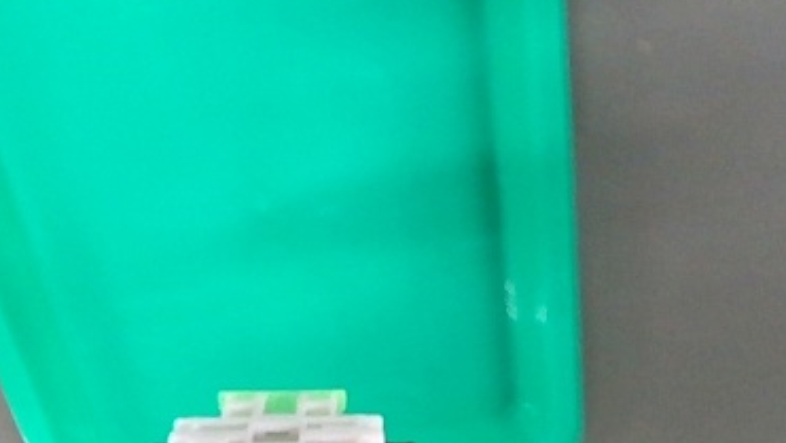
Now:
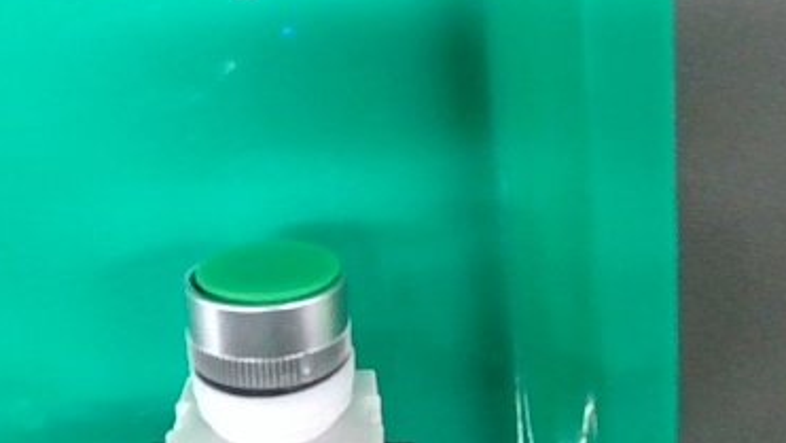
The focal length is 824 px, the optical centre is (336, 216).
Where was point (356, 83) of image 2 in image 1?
[423, 34]
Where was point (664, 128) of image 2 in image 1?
[557, 54]
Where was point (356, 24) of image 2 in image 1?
[423, 6]
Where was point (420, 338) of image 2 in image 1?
[451, 156]
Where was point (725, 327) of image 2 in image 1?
[600, 149]
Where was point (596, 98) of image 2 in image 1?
[528, 42]
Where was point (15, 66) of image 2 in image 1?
[265, 29]
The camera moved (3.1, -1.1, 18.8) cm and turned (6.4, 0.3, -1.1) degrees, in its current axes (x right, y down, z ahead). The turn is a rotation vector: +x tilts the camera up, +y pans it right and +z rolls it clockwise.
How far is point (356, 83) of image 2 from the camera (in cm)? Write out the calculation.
In image 1: (423, 34)
Lens distortion: small
With the camera's turn undone = (423, 34) rotated by (-6.4, -0.3, 1.1) degrees = (420, 130)
Disparity in x = 420 - 356 = 64 px
Pixels from centre = 420 - 336 = 84 px
Depth = (focal length × move right - pixels from centre × move ahead) / disparity = (824 × 3.1 - 84 × 18.8) / 64 = (2554.4 - 1579.2) / 64 = 975.2 / 64 = 15.2 cm
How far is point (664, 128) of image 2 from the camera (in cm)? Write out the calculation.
In image 1: (557, 54)
Lens distortion: small
With the camera's turn undone = (557, 54) rotated by (-6.4, -0.3, 1.1) degrees = (551, 152)
Disparity in x = 551 - 664 = -113 px
Pixels from centre = 551 - 336 = 215 px
Depth = (focal length × move right - pixels from centre × move ahead) / disparity = (824 × 3.1 - 215 × 18.8) / (-113) = (2554.4 - 4042) / (-113) = -1487.6 / (-113) = 13.2 cm
